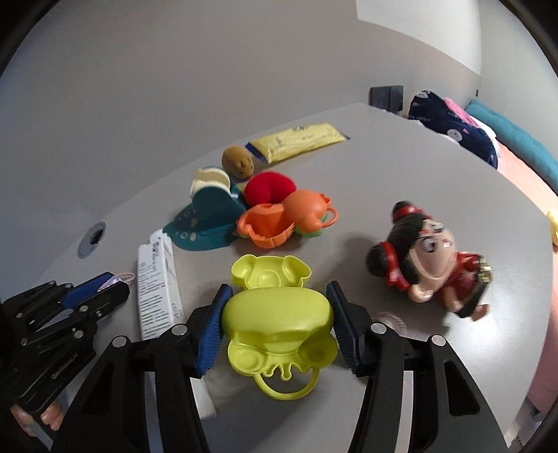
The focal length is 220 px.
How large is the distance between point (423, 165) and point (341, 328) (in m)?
0.260

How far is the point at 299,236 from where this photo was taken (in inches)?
7.14

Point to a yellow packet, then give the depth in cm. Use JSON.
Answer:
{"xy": [299, 140], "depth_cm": 25.2}

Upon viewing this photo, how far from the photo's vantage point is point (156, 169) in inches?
10.67

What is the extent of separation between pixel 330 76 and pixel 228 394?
1.613 ft

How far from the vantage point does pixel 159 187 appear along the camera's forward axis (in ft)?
0.878

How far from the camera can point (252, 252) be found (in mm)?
176

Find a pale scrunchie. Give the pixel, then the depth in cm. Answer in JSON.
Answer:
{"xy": [390, 319], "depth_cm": 11.9}

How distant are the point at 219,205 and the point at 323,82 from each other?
0.341m

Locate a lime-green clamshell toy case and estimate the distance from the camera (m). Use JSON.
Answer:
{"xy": [277, 322], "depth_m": 0.087}

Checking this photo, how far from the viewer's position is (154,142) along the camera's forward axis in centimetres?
24.4

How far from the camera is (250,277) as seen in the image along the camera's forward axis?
12.5cm

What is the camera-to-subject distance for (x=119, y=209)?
9.98 inches

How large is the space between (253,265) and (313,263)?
5.5 cm

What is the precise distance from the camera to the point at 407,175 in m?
0.222

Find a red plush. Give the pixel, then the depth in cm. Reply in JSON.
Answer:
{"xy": [270, 188], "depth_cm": 19.2}

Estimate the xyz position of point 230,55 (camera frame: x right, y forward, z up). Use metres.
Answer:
(-0.069, 0.221, 0.254)

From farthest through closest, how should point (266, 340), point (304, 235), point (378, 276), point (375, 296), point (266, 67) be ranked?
point (266, 67), point (304, 235), point (375, 296), point (378, 276), point (266, 340)

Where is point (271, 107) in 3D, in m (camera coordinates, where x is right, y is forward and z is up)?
(-0.013, 0.318, 0.214)

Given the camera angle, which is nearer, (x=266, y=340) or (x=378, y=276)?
(x=266, y=340)

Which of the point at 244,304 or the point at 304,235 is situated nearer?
the point at 244,304

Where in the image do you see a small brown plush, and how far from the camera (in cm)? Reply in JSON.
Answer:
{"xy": [238, 160], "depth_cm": 22.4}

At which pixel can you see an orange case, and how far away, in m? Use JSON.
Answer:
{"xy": [279, 224], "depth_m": 0.171}
